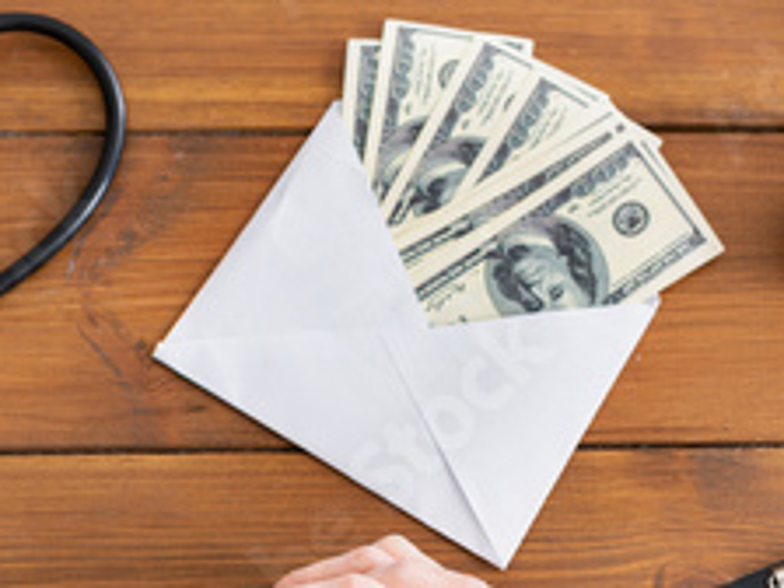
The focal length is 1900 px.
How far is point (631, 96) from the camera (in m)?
0.837
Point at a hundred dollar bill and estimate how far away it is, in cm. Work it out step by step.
Pixel: (575, 243)
Endpoints: (418, 299), (694, 204)
Size in pixels = √((694 - 418)² + (299 - 204)²) = 292 px
Physical size ≈ 12.6 cm
Distance from the camera = focal length · physical size / size in pixels = 1900 · 12.6 / 292 = 82.0 cm
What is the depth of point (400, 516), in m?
0.793
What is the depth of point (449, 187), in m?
0.825
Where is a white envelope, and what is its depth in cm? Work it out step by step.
Pixel: (390, 365)
Endpoints: (222, 260), (565, 463)
Size in pixels = √((565 - 222)² + (463 - 260)²) = 399 px
Physical size ≈ 16.8 cm
Distance from the camera = focal length · physical size / size in pixels = 1900 · 16.8 / 399 = 80.0 cm
